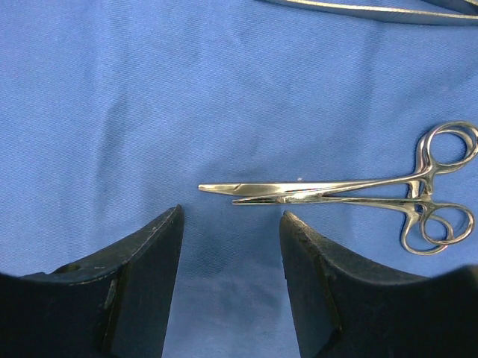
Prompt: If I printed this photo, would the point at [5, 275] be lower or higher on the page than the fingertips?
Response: The point at [5, 275] is lower in the photo.

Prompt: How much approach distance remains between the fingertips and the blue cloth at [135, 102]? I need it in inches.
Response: Estimated 1.4 inches.

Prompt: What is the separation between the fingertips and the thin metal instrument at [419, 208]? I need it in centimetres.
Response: Roughly 10.2 centimetres.

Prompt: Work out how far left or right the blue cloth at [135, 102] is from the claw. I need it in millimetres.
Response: For the blue cloth at [135, 102]: 45 millimetres to the left.

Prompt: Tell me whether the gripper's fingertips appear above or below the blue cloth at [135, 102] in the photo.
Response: In the photo, the gripper's fingertips are below the blue cloth at [135, 102].

